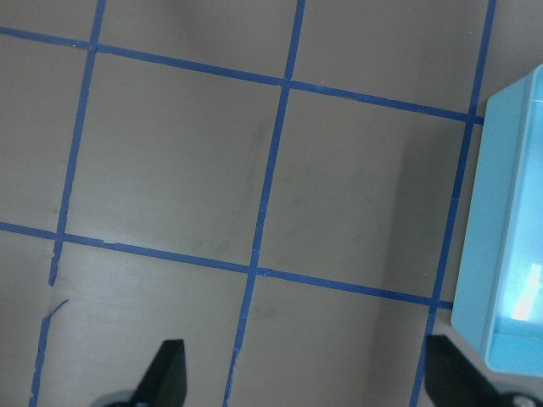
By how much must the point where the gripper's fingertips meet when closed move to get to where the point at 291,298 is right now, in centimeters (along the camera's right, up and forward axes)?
(1.2, -6.4, 34.6)

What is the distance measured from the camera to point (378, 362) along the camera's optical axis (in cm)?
51.2

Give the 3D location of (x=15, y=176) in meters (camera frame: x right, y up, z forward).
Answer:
(-0.323, 0.034, 0.494)

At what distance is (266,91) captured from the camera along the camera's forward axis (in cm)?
49.3

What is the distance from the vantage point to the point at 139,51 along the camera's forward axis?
488mm

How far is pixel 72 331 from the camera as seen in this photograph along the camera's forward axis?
1.657 feet

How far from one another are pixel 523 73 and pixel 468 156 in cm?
12.6

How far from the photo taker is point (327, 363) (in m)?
0.511

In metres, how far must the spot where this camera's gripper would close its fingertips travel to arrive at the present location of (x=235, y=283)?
0.352

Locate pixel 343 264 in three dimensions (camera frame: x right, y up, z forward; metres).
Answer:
(0.089, -0.079, 0.505)

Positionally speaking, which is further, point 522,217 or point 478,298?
point 522,217

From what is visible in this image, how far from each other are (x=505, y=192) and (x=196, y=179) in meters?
0.353

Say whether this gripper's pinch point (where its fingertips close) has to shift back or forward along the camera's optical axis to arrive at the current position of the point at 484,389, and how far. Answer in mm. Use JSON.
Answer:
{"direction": "back", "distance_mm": 50}

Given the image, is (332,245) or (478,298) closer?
(478,298)

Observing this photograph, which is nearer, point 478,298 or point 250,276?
point 478,298

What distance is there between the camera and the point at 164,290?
50.4 cm

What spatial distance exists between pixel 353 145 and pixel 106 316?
1.256 ft

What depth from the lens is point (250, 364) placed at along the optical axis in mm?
510

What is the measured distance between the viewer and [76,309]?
1.652ft

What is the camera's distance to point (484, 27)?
492 mm

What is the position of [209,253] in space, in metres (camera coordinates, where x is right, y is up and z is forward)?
(-0.082, -0.064, 0.502)

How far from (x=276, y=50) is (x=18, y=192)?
37.0cm

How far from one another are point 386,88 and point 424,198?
0.147 meters

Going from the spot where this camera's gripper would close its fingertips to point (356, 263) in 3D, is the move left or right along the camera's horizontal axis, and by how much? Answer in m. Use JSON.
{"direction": "right", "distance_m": 0.095}

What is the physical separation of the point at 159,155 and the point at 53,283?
212 millimetres
